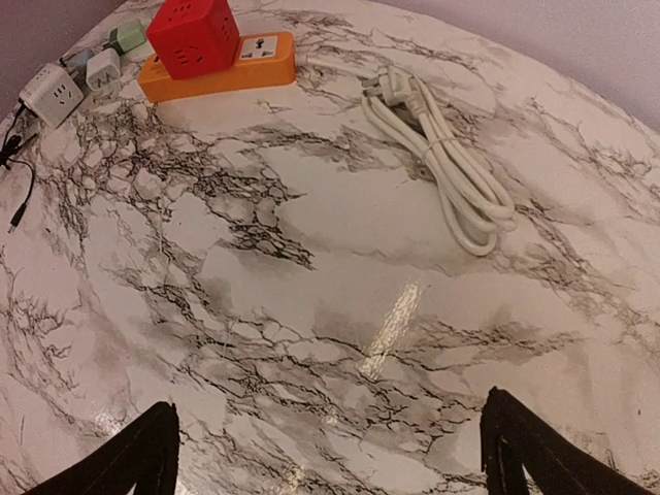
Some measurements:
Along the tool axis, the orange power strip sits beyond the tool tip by 26cm.
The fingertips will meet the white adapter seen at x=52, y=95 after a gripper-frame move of 31cm to the left, 11cm up and 29cm forward.
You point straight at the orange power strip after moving 5cm to the left and 11cm up.
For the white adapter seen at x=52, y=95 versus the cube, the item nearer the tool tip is the cube.
